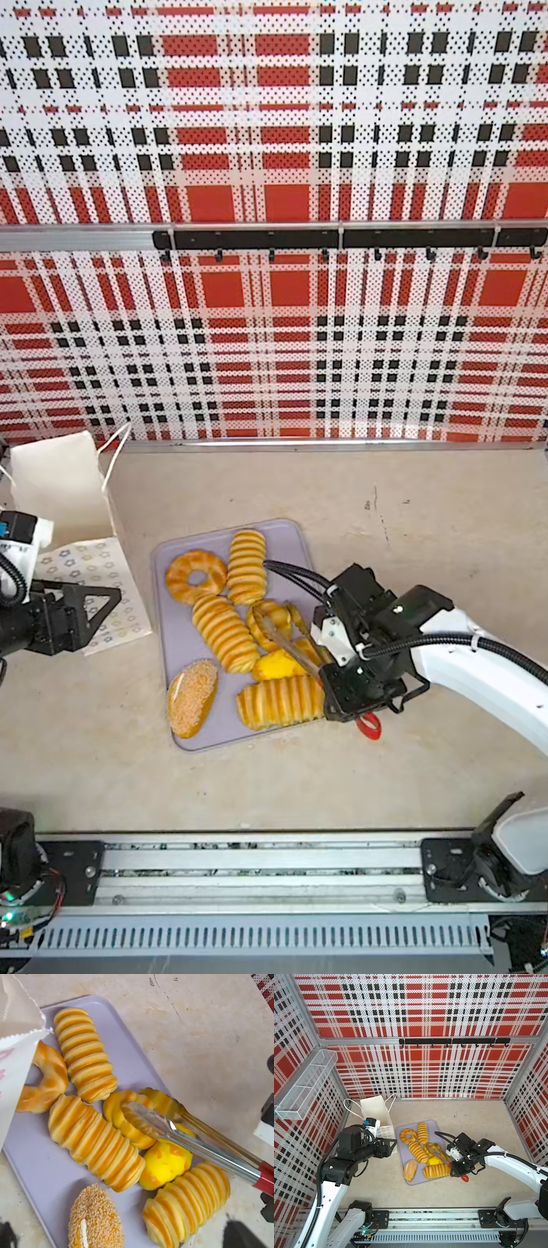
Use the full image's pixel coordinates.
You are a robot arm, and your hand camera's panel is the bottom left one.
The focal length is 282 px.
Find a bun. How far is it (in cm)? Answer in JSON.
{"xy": [164, 1165], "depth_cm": 38.9}
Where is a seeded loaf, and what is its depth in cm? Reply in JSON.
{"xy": [95, 1245], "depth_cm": 29.6}
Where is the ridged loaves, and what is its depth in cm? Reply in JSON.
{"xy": [95, 1143], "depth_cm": 35.6}
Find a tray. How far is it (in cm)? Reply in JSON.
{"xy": [41, 1173], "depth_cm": 35.3}
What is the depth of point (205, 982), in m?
0.69
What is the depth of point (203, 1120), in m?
0.50
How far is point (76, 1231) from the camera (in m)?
0.30
